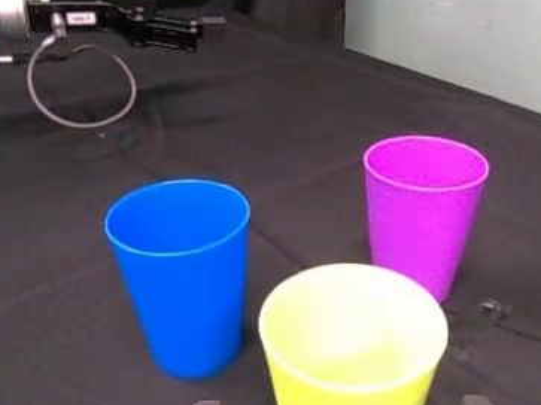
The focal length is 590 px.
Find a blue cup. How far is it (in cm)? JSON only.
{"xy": [181, 274], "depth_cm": 24.0}
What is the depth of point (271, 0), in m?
1.015
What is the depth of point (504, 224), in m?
0.404
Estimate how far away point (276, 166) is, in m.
0.479
